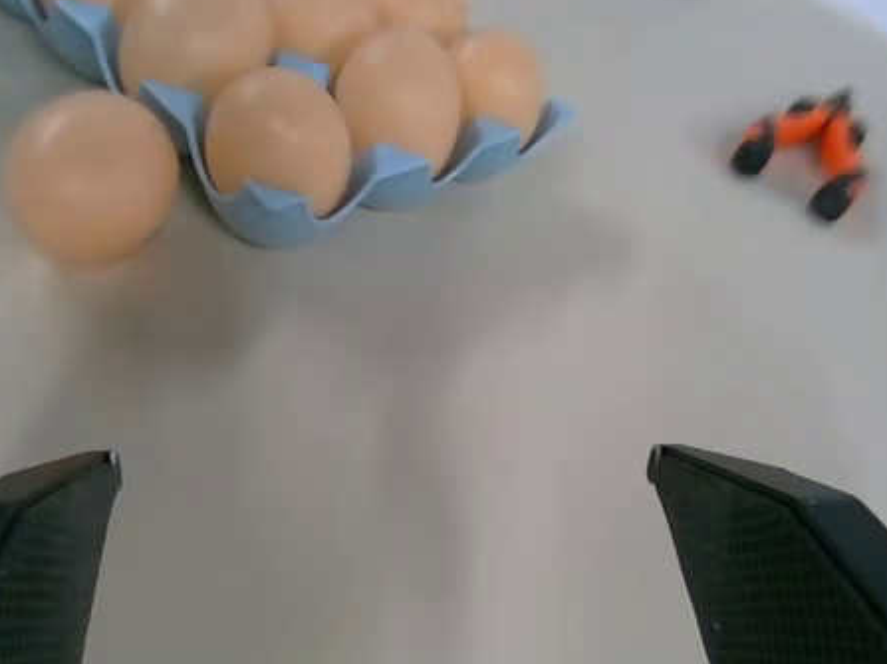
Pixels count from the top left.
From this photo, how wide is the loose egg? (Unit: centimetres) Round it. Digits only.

4

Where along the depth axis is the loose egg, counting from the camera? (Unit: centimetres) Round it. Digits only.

19

